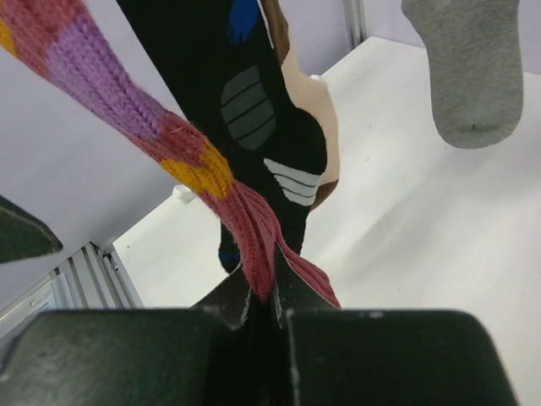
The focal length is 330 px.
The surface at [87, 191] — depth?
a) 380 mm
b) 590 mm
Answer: b) 590 mm
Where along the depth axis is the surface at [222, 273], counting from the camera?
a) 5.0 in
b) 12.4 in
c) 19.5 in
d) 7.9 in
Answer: c) 19.5 in
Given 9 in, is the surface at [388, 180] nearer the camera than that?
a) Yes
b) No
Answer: b) No
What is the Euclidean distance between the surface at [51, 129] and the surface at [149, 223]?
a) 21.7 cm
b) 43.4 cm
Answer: a) 21.7 cm
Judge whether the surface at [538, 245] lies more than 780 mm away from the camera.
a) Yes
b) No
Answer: b) No
